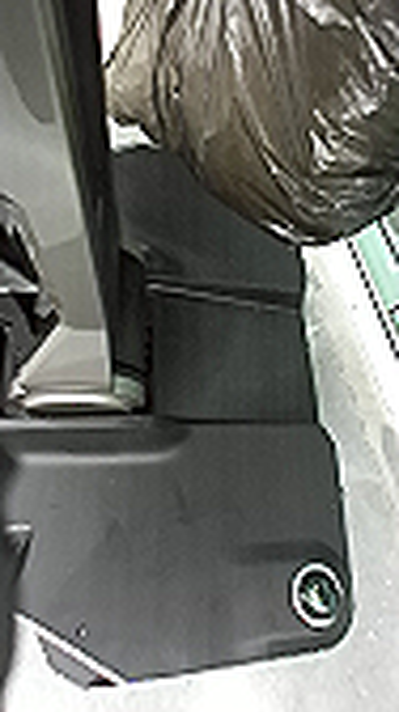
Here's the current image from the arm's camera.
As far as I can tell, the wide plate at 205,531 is 38.4 cm from the camera.
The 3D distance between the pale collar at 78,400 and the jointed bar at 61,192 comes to 21.0 cm.
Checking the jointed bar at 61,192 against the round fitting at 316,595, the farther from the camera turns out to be the round fitting.
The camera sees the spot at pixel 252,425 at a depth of 43.0 cm.
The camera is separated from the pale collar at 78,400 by 33.1 cm.
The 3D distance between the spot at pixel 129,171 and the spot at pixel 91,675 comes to 55.9 cm.
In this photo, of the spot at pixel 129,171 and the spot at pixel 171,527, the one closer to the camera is the spot at pixel 171,527.
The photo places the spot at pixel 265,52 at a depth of 23.7 cm.
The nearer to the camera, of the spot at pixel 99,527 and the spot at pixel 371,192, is the spot at pixel 371,192.
